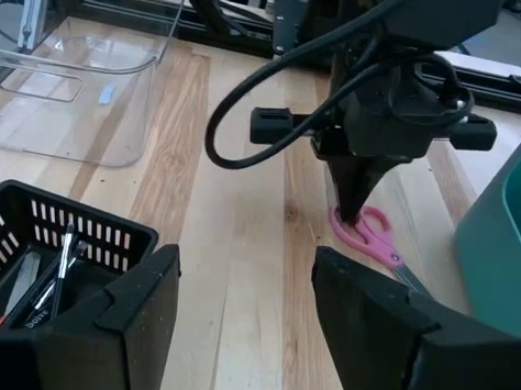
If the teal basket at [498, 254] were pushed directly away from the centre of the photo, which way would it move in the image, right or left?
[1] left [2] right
2
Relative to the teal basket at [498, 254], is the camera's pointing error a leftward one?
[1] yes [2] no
1
